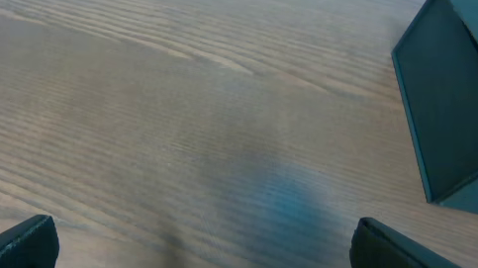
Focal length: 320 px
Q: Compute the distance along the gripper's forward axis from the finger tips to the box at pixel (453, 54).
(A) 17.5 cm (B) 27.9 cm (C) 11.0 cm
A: (A)
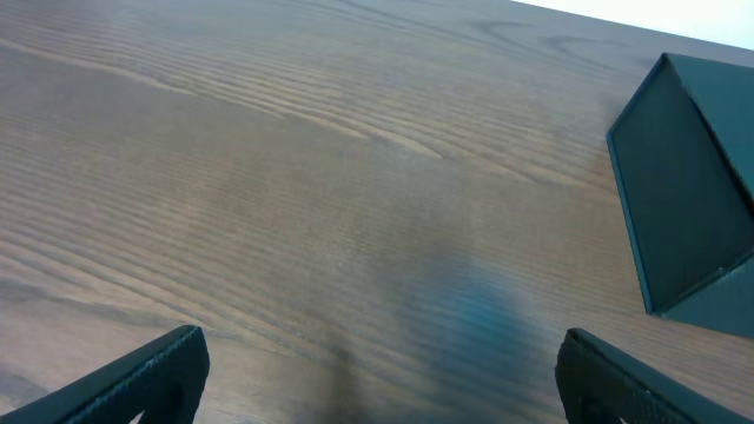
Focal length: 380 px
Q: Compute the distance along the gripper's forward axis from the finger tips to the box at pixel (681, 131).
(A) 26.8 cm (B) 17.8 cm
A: (B)
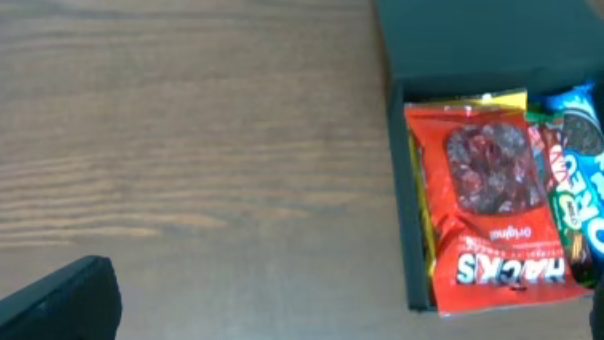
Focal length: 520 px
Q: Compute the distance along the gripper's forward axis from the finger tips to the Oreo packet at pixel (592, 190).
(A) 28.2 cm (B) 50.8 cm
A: (A)
